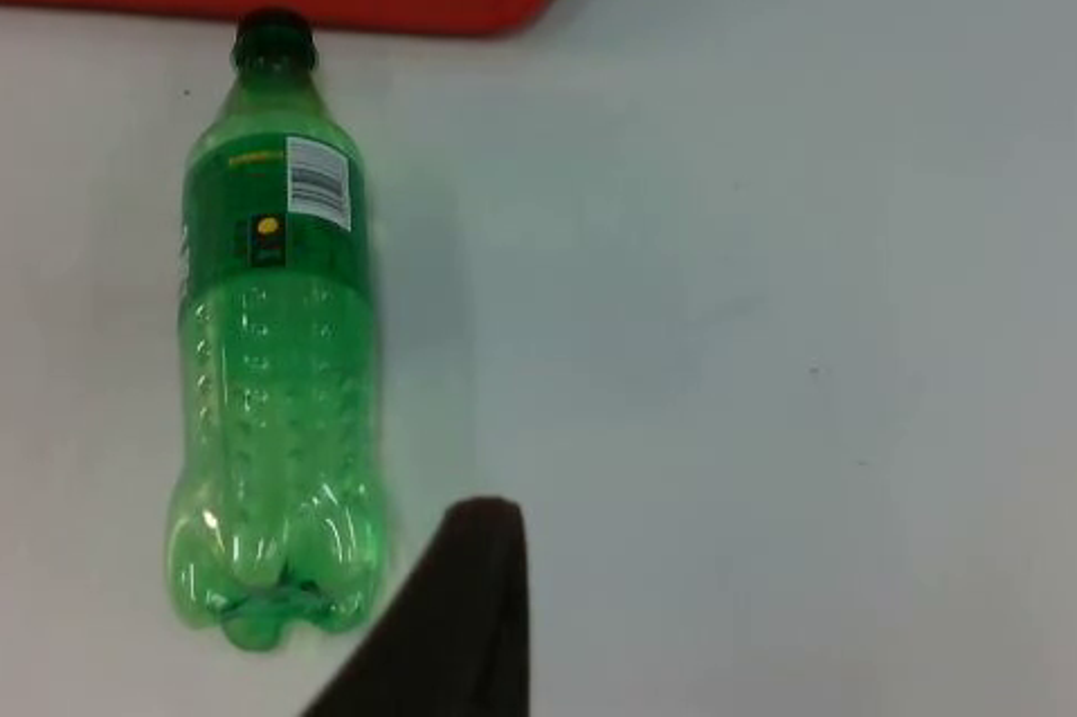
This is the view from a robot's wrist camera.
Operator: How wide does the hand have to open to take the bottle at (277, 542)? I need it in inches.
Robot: approximately 2.3 inches
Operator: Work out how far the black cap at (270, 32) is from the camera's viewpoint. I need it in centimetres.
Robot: approximately 51.8 centimetres
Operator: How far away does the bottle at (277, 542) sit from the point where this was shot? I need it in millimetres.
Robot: approximately 386 millimetres
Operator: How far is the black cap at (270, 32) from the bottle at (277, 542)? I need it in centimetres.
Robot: approximately 21.1 centimetres
